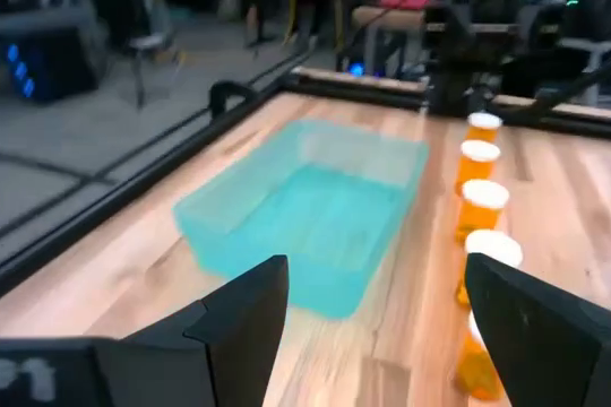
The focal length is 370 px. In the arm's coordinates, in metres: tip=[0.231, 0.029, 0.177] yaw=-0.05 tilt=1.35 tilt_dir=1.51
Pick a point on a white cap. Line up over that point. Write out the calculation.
White cap: pixel (482, 191)
Where the gripper would land: below the picture
Offset right in the picture ~ 0.139 m
Offset up in the picture ~ 0.251 m
Picture right, in the arm's axes = (cos(yaw), sin(yaw)) = (cos(-0.05), sin(-0.05)) = (0.999, -0.050)
Picture up, in the arm's axes = (-sin(yaw), cos(yaw)) = (0.050, 0.999)
Move = offset right * picture right + offset up * picture up = 0.139 * (0.999, -0.050) + 0.251 * (0.050, 0.999) = (0.151, 0.244) m
Target = tip + move = (0.231, 0.029) + (0.151, 0.244) = (0.382, 0.273) m
Length of the move = sqrt(0.151**2 + 0.244**2) = 0.287 m
Lined up before the move (within 0.02 m)? 0.287 >= 0.02, so no
